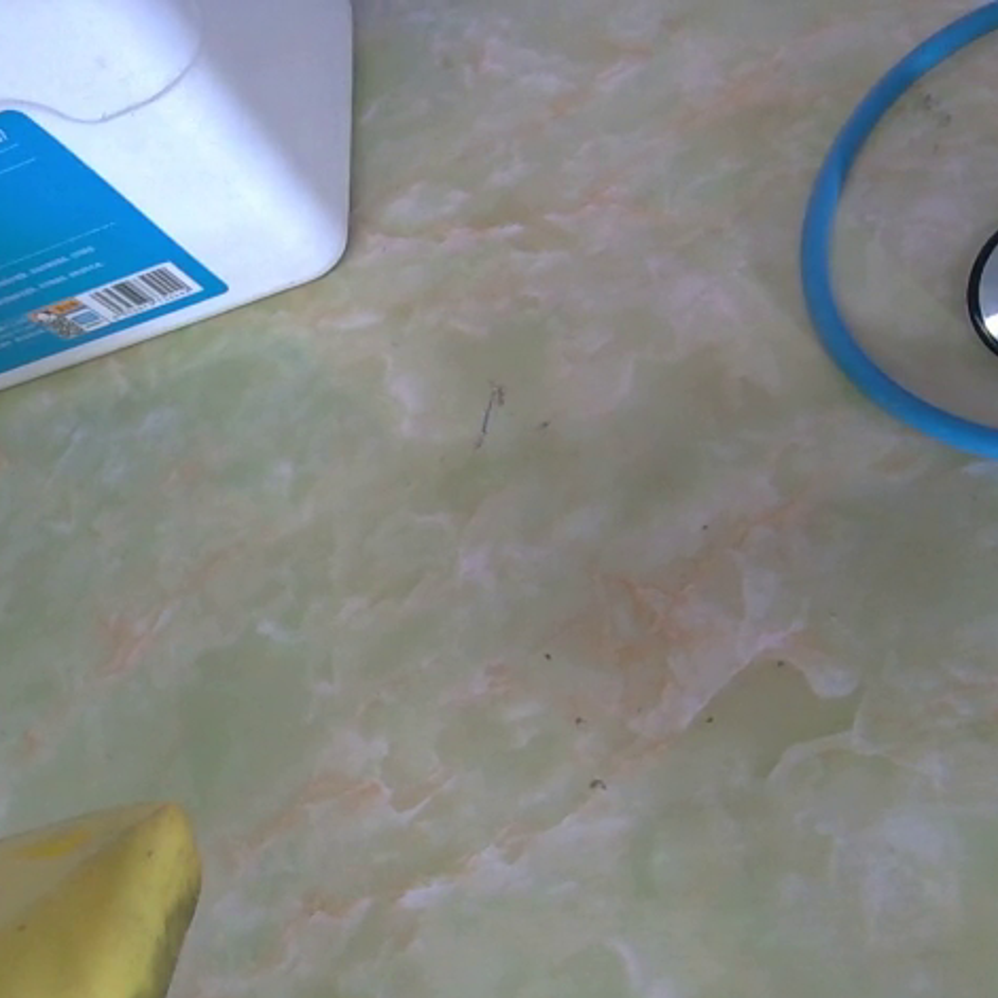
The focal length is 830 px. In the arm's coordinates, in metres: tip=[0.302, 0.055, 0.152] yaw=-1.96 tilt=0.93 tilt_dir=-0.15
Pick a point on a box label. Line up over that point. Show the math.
Box label: at (34, 263)
Spot straight below the gripper: (775, 875)
Offset right in the image ≈ -0.246 m
Offset up in the image ≈ 0.219 m
Image right, in the arm's axes = (cos(yaw), sin(yaw)) = (cos(-1.96), sin(-1.96)) = (-0.379, -0.925)
Image up, in the arm's axes = (-sin(yaw), cos(yaw)) = (0.925, -0.379)
Move = offset right * image right + offset up * image up = -0.246 * (-0.379, -0.925) + 0.219 * (0.925, -0.379) = (0.296, 0.145) m
New position = tip + move = (0.302, 0.055) + (0.296, 0.145) = (0.598, 0.200) m
Length of the move = sqrt(0.296^2 + 0.145^2) = 0.330 m
Lined up before the move (within 0.02 m)? 0.330 >= 0.02, so no
